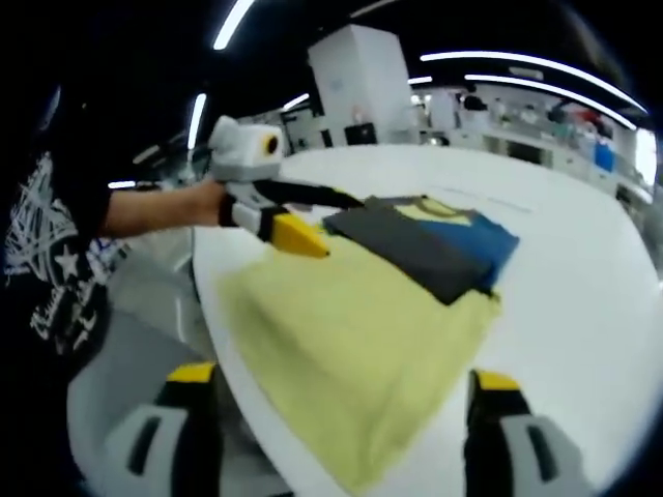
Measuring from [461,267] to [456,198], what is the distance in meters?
0.256

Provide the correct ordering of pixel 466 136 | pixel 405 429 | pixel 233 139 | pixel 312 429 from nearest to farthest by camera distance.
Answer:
pixel 405 429
pixel 312 429
pixel 233 139
pixel 466 136

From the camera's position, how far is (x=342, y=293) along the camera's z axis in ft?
0.883

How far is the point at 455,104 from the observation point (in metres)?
1.593

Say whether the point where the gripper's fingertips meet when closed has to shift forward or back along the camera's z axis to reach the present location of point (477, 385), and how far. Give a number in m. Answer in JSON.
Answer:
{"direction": "back", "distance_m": 0.052}

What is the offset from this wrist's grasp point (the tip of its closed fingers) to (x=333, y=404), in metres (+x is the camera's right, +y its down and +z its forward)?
(-0.017, 0.068, 0.040)

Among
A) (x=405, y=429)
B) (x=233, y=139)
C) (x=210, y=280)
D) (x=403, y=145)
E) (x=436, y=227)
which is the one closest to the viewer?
(x=405, y=429)

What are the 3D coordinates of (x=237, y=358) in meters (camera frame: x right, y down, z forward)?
(-0.127, 0.115, 0.233)

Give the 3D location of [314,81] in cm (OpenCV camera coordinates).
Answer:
(-41.2, -300.3, 256.4)

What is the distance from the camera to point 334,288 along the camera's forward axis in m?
0.280

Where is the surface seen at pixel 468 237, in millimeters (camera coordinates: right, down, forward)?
(199, -45, 294)

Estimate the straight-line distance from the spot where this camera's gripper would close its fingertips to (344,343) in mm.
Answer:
91

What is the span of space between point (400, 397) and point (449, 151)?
100.3 centimetres

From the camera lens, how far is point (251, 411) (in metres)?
0.176

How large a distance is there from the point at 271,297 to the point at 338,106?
3.397 metres

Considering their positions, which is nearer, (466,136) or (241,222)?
(241,222)

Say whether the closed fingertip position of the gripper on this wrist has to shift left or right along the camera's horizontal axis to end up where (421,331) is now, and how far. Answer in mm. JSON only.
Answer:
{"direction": "right", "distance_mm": 69}

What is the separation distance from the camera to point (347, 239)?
0.355 m

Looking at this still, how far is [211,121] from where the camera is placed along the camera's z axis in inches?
147.79

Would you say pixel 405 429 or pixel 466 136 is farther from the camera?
pixel 466 136

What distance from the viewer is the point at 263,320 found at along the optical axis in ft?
0.887

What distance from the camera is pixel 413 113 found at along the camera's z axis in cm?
216.2

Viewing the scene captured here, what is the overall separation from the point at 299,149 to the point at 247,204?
575.2cm

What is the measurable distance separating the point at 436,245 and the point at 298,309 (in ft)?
0.673

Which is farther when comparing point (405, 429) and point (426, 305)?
point (426, 305)

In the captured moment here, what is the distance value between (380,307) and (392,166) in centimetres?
63.2

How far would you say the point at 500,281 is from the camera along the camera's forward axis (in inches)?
8.69
